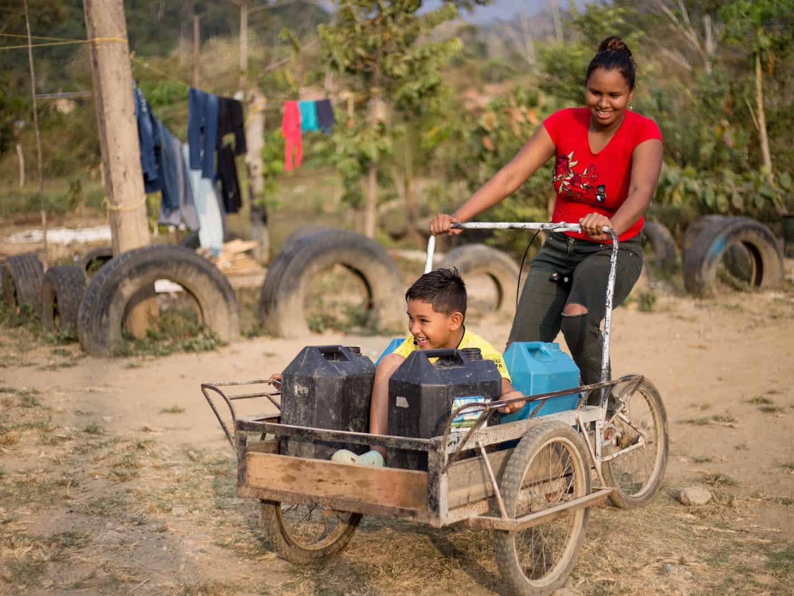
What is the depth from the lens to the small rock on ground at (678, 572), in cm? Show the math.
Edge pixels: (660, 566), (692, 576)
Real span across the view ≈ 13.9 cm
Span in pixels = √((692 − 660)² + (576 − 566)²) = 34 px
Focal length ≈ 900 px
Depth = focal length × real span / span in pixels = 900 × 13.9 / 34 = 367.9 cm
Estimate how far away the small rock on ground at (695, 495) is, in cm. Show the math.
Edge pixels: (678, 499), (712, 494)
Real span across the view ≈ 18.2 cm
Span in pixels = √((712 − 678)² + (499 − 494)²) = 34 px
Depth = focal length × real span / span in pixels = 900 × 18.2 / 34 = 481.8 cm
